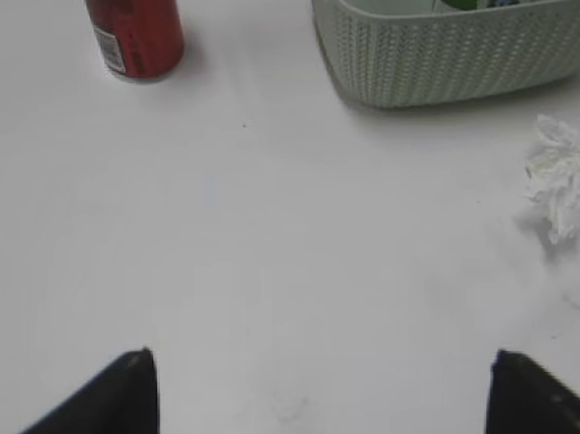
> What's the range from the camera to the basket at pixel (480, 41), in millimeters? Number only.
378
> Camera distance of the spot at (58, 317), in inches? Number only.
14.5
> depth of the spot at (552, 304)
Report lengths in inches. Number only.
14.3
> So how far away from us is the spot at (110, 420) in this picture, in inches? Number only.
3.7
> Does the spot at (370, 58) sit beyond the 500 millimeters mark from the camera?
no
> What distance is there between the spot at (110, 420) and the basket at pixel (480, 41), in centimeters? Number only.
34.1
